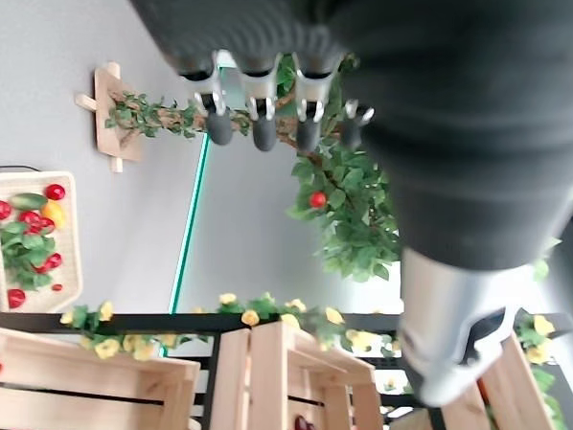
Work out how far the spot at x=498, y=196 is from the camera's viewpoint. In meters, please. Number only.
0.054
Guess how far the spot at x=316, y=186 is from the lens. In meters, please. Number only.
0.774
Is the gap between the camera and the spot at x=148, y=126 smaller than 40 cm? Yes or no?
No.
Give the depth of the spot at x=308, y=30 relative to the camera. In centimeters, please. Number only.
7.0
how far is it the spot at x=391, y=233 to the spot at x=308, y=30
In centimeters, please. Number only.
63.1
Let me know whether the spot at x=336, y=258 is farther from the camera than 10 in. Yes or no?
Yes.
